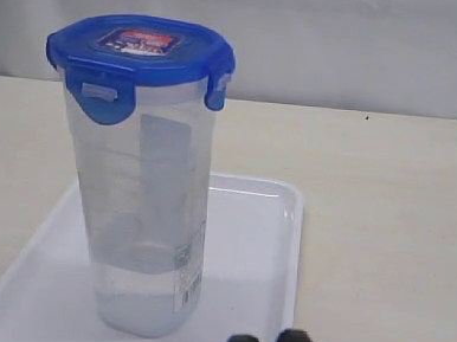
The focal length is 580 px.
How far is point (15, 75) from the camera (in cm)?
72.9
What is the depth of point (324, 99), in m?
0.723
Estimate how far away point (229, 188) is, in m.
0.539
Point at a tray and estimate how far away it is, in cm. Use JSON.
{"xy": [37, 339], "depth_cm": 37.0}
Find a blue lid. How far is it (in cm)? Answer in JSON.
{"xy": [108, 55], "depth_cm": 26.2}
